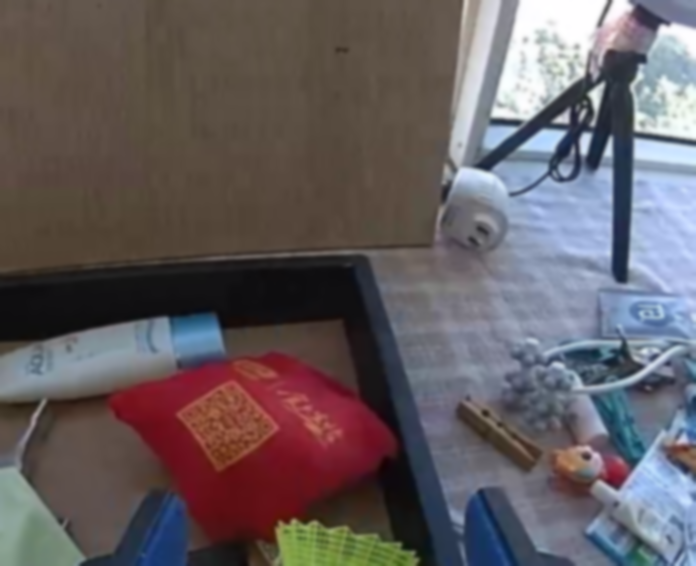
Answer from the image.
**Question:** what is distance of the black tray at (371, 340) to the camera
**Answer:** Approximately 34.8 centimeters

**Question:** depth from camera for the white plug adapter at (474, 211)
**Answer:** Approximately 46.2 centimeters

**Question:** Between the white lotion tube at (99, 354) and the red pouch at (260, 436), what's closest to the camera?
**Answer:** The red pouch

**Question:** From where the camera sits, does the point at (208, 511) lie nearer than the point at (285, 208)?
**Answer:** Yes

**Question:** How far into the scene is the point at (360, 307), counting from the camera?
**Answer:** Approximately 36.8 centimeters

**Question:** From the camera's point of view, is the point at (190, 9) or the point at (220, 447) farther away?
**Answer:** The point at (190, 9)

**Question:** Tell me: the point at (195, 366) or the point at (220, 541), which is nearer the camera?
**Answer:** The point at (220, 541)

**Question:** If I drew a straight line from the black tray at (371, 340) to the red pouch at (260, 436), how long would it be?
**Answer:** Approximately 9.9 centimeters

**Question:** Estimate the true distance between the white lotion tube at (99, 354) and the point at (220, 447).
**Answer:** Approximately 11.1 centimeters

